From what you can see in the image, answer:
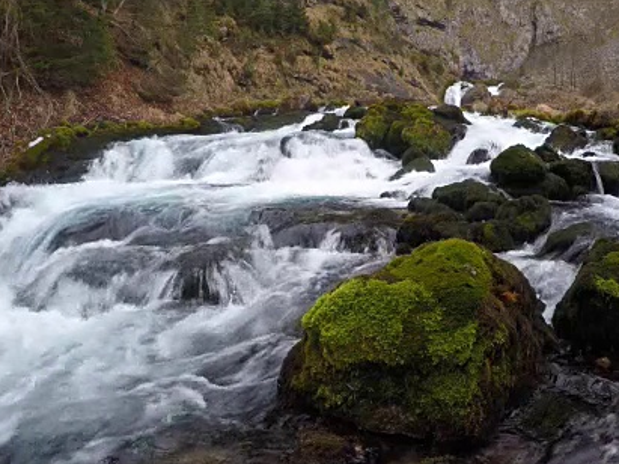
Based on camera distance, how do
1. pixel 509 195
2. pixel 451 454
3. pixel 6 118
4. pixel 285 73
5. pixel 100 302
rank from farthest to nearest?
pixel 285 73 > pixel 6 118 > pixel 509 195 > pixel 100 302 > pixel 451 454

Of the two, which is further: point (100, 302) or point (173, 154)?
point (173, 154)

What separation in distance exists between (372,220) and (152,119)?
48.8ft

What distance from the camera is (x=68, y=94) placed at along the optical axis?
23.2 meters

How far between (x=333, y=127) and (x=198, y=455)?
64.7 feet

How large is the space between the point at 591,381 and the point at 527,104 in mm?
35784

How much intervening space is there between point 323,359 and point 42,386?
3.96 metres

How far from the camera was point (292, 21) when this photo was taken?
44.8m

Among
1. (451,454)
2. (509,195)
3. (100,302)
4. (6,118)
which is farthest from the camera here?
(6,118)

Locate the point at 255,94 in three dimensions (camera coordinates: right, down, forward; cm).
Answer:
(-289, -746, 3570)

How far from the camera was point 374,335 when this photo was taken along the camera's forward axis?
6725 mm

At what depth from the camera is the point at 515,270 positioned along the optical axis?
856 cm

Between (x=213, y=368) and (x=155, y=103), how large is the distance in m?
20.7

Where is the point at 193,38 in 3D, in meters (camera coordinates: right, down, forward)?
(-5.68, -9.57, 32.85)

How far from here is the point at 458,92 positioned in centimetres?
6241

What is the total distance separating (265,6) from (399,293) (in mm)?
38390

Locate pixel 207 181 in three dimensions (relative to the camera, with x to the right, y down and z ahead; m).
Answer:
(-2.95, -1.48, 19.42)

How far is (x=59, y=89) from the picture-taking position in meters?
23.3

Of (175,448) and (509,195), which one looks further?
(509,195)

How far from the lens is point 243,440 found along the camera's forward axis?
22.1 feet

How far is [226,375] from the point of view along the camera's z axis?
8.41 metres

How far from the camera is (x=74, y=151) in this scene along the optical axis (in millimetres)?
20409
